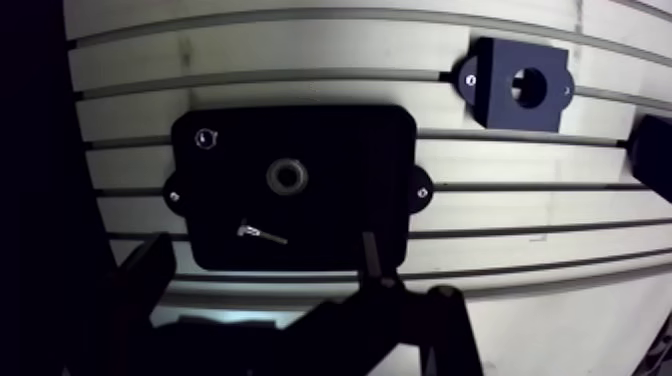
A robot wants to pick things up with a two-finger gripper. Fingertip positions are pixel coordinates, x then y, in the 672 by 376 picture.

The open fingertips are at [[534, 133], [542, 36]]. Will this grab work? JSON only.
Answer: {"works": true}

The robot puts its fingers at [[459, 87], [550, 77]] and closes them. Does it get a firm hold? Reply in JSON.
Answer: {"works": false, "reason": "too_narrow"}

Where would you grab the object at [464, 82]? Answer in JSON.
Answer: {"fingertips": [[503, 131], [513, 30]]}

